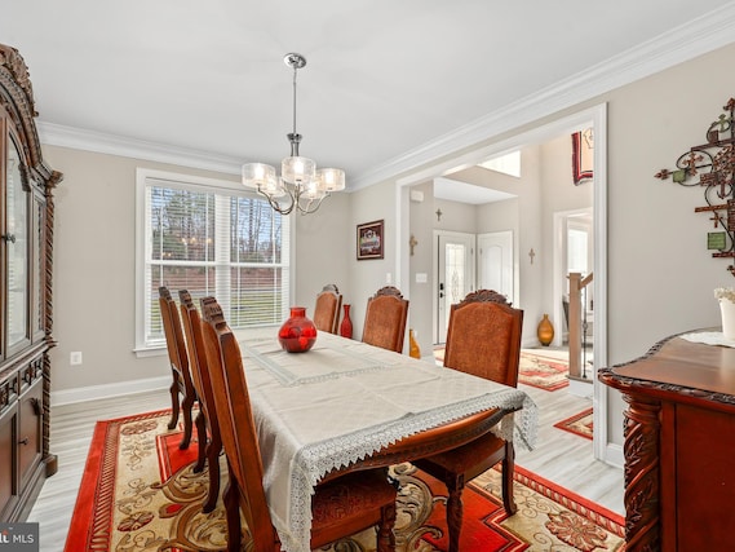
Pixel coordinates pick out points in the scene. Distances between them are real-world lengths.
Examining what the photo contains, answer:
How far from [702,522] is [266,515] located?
1053mm

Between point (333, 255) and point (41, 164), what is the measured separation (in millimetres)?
3194

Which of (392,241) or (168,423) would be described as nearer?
(168,423)

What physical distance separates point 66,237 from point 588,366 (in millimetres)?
5775

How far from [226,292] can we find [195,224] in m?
0.84

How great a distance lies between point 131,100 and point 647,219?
3.68 metres

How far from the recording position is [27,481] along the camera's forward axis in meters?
1.79

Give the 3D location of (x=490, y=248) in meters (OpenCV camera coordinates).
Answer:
(2.15, -0.47, 6.35)

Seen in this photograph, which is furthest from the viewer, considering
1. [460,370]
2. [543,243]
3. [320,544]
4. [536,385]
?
[543,243]

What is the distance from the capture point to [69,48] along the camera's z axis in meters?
2.13

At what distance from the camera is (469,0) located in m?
1.78

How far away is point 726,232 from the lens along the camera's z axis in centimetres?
189

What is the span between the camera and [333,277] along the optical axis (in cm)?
488

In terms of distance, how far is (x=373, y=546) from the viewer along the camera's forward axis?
5.18 feet

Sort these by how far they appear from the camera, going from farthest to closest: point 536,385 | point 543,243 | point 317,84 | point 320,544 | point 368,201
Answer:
point 543,243 → point 368,201 → point 536,385 → point 317,84 → point 320,544

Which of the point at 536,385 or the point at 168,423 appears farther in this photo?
the point at 536,385

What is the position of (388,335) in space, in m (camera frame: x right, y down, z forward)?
(0.15, 0.43, 2.61)

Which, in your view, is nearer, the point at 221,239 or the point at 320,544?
the point at 320,544

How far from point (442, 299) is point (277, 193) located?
409 cm

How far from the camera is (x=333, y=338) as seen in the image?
8.75ft

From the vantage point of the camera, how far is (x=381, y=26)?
1964mm

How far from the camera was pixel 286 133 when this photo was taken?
134 inches

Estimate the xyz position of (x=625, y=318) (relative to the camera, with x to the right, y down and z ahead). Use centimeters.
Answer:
(160, 27, 226)
